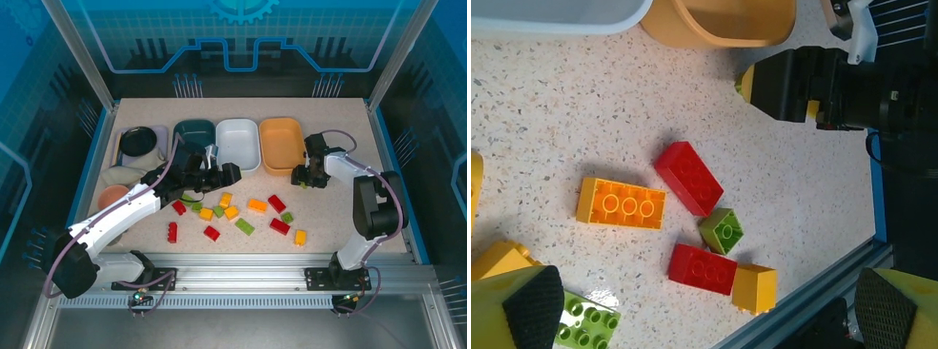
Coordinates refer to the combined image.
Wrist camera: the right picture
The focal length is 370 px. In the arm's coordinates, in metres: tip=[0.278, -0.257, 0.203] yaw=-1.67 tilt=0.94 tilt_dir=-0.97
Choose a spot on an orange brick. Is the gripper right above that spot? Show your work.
Orange brick: pixel (621, 203)
Spot straight below the gripper: (486, 223)
Offset right in the picture ≈ 0.082 m
Offset up in the picture ≈ 0.010 m
Picture right, in the arm's axes = (cos(yaw), sin(yaw)) = (cos(-1.67), sin(-1.67)) = (-0.099, -0.995)
Picture up, in the arm's axes = (-sin(yaw), cos(yaw)) = (0.995, -0.099)
Move = offset right × picture right + offset up × picture up = 0.082 × (-0.099, -0.995) + 0.010 × (0.995, -0.099) = (0.002, -0.083) m
New position = tip + move = (0.278, -0.257) + (0.002, -0.083) = (0.280, -0.340) m
Distance to move = √(0.002² + (-0.083)²) = 0.083 m
Lined up (within 0.02 m)? 0.083 ≥ 0.02, so no
